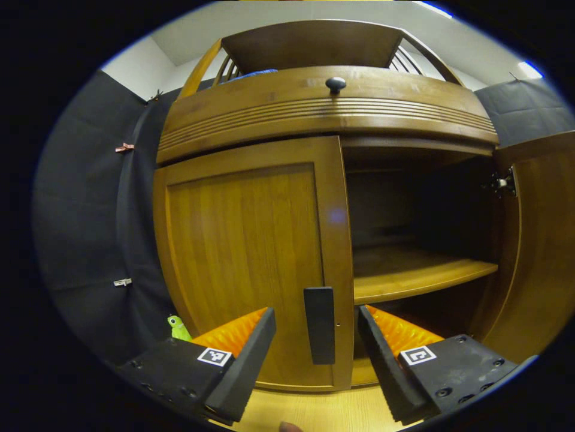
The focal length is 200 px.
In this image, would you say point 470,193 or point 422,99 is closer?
point 422,99

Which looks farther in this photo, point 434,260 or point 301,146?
point 434,260

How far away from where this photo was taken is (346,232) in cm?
20.2

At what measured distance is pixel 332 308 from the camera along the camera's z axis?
17.4 centimetres

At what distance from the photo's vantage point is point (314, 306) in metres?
0.176

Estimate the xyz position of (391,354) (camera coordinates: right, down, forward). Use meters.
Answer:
(0.048, 0.078, 0.060)

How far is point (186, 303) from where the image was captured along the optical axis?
0.244 m

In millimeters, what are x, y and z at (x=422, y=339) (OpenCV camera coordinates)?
(70, 78, 63)

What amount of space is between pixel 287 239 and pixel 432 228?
0.418 meters

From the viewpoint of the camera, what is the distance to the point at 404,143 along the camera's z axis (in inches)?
7.59

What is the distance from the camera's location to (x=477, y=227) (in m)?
0.214

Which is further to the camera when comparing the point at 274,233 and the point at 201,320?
the point at 201,320

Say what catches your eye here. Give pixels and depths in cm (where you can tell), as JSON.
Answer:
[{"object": "shoe cabinet", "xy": [328, 108], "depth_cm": 19.9}, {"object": "small green toy", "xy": [178, 327]}, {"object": "shelf", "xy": [418, 273], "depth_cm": 23.8}, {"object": "round knob", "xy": [335, 83], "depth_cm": 17.9}]

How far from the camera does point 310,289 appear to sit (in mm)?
177

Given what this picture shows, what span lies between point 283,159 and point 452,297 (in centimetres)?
49.4

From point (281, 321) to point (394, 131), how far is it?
313 millimetres

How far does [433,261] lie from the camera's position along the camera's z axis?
26.8cm

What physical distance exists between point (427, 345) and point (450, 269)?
0.254 meters
